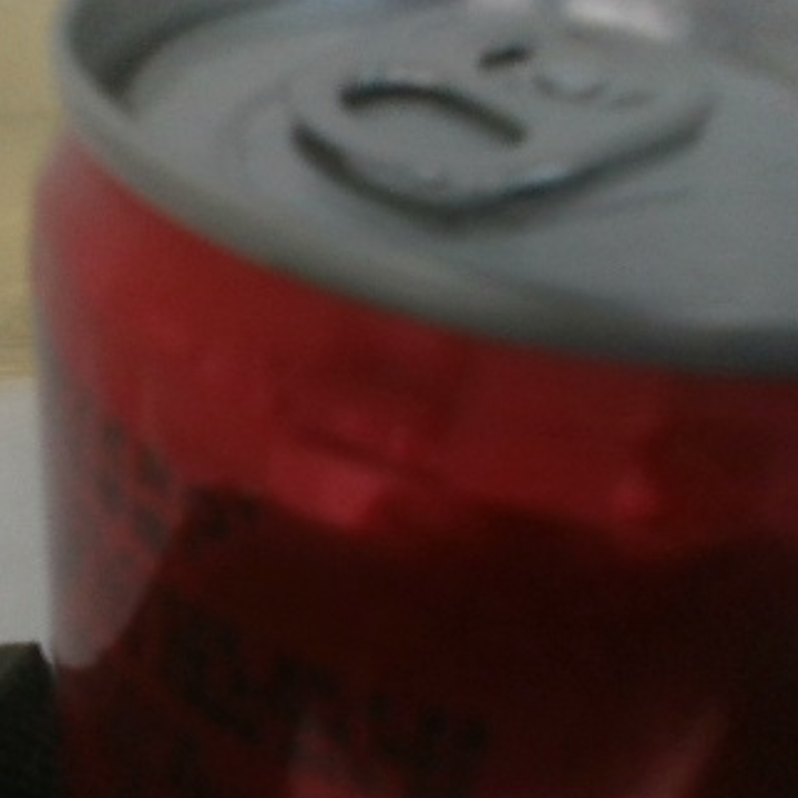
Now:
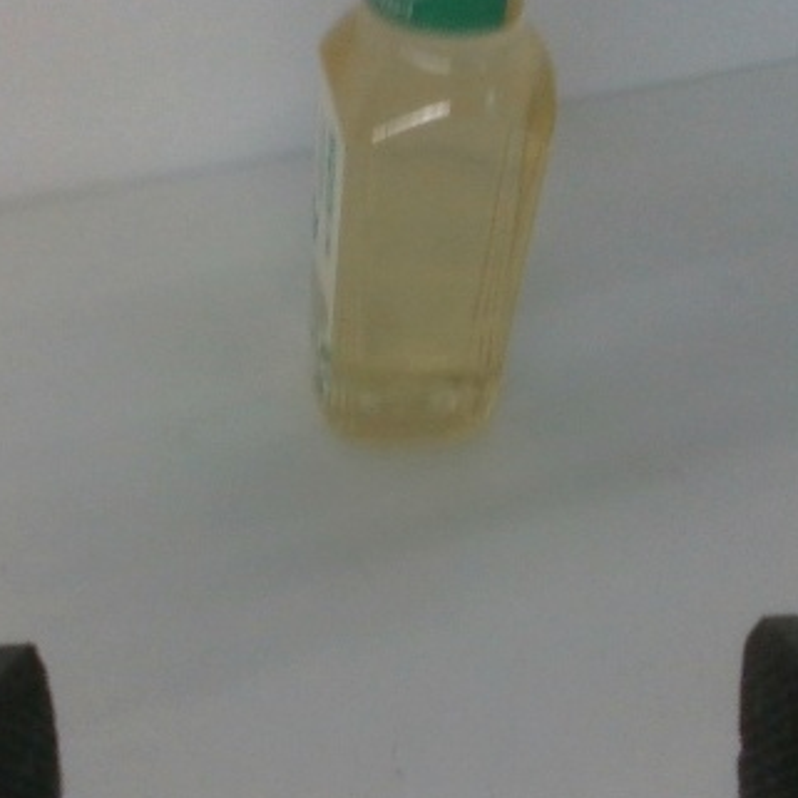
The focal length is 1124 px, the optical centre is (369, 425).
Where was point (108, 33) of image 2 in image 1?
out of view
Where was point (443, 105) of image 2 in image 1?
out of view
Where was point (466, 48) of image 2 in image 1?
out of view
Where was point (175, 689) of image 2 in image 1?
out of view
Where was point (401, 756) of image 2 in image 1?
out of view
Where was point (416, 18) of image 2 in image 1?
out of view
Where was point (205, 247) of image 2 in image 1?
out of view
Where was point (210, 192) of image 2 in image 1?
out of view
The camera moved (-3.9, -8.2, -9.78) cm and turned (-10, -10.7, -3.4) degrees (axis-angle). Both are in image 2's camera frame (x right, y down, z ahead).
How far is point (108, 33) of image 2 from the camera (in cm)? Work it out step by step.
In image 1: out of view, so can't triangulate
Estimated depth: about 42.1 cm
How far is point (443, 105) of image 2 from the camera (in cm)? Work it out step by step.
In image 1: out of view, so can't triangulate
Estimated depth: about 29.5 cm
